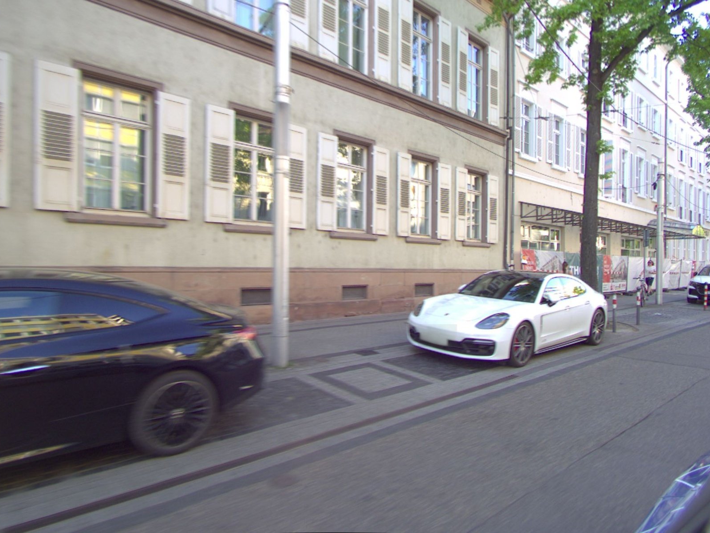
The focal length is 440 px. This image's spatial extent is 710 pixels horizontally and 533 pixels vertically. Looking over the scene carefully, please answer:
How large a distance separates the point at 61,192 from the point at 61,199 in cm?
11

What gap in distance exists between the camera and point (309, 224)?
10707 mm

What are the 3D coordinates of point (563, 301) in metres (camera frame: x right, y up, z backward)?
(3.67, -0.59, -7.95)

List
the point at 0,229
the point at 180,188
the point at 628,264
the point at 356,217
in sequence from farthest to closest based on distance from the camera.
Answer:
the point at 628,264, the point at 356,217, the point at 180,188, the point at 0,229

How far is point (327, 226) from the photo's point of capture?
11025 millimetres

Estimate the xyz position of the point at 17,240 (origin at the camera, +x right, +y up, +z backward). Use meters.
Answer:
(-5.41, 0.39, -6.83)

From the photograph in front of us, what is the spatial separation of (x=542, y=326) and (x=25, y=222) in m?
8.56

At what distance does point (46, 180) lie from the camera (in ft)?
23.1

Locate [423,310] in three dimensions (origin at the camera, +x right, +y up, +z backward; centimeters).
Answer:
(117, -72, -765)

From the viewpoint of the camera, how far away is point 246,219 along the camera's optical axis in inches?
384

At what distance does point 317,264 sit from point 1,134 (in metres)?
6.53

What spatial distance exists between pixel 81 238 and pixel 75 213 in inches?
16.7

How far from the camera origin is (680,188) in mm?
32271

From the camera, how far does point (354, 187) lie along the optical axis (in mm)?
12658

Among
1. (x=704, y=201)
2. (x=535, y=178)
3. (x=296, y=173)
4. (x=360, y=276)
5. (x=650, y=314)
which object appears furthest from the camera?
(x=704, y=201)

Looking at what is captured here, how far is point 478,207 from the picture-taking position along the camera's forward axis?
52.1 feet

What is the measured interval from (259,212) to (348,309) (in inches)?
165

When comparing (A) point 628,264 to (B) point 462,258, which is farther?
(A) point 628,264

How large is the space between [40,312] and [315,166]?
8.17 metres

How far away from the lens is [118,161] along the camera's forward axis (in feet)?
27.8

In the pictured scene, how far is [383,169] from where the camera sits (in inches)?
485

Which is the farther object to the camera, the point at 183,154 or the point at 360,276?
the point at 360,276
